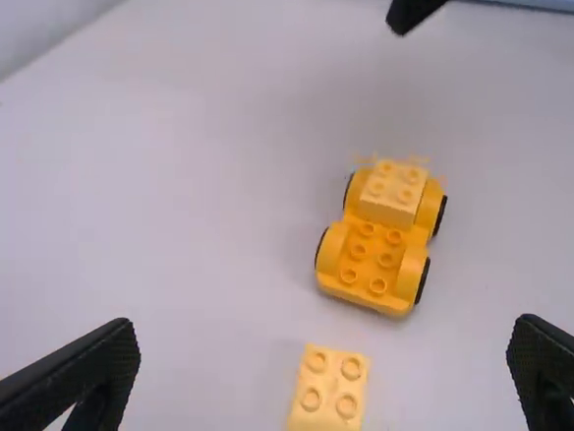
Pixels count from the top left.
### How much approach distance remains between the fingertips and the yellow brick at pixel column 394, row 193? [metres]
0.122 m

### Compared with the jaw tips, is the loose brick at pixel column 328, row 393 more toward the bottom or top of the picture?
Bottom

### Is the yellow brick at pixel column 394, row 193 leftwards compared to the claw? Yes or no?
No

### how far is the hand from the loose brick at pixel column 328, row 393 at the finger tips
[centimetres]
8.6 cm

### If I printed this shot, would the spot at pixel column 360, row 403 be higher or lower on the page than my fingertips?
Lower

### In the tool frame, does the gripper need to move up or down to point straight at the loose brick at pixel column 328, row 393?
Down

